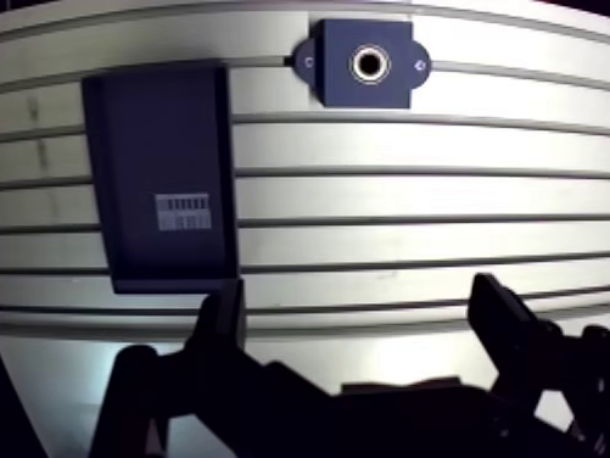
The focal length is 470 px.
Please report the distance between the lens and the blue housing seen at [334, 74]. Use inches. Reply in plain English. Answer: It's about 14.3 in away.
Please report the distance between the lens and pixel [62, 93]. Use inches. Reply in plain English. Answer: It's about 14.7 in away.
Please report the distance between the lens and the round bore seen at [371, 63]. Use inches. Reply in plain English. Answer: It's about 14.5 in away.
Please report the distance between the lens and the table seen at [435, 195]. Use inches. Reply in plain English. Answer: It's about 17.4 in away.
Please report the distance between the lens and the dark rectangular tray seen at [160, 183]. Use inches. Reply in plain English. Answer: It's about 16.2 in away.
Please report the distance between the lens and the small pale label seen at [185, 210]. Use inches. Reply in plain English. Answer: It's about 16.6 in away.
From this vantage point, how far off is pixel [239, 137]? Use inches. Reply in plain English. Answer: 16.0 in.
